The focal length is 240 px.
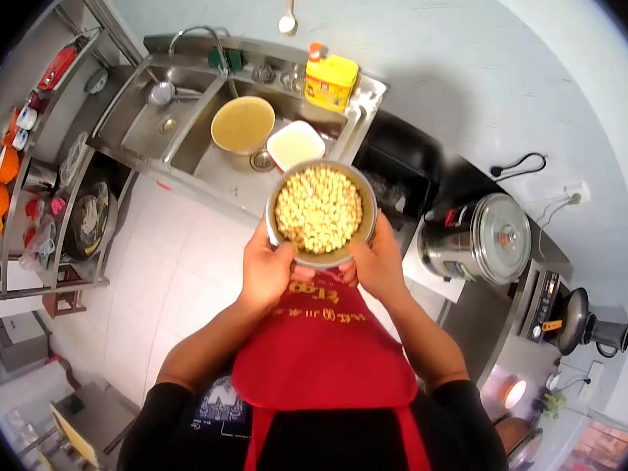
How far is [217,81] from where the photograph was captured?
0.731 m

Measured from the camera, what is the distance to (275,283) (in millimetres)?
309

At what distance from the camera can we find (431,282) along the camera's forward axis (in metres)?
1.216

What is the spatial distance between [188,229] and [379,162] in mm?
1226

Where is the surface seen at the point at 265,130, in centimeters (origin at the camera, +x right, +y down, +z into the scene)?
(-18.4, -40.0, 84.6)

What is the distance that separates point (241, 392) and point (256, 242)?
0.197 m

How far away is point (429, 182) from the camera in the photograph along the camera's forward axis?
1.081m

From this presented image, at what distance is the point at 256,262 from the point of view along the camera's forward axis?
1.023 feet

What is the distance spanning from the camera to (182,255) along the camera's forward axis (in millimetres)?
1424

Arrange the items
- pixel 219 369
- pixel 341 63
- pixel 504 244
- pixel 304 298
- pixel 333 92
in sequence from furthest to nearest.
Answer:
pixel 504 244, pixel 333 92, pixel 341 63, pixel 304 298, pixel 219 369

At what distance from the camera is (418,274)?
4.118 feet

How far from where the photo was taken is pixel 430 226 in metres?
1.210

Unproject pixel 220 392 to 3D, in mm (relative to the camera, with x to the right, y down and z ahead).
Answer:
(-101, 163, 201)

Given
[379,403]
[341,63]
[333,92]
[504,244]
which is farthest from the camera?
[504,244]

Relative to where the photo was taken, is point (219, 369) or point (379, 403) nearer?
point (379, 403)

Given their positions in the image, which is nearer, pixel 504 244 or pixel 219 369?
pixel 219 369

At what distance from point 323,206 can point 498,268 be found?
80.3cm

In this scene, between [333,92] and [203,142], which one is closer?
[333,92]

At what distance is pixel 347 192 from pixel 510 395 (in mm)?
1262

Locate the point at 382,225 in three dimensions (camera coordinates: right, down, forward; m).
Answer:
(0.097, -0.014, 0.335)

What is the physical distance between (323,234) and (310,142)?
596mm

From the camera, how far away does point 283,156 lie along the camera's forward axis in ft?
2.816

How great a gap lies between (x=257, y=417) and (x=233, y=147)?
2.941ft
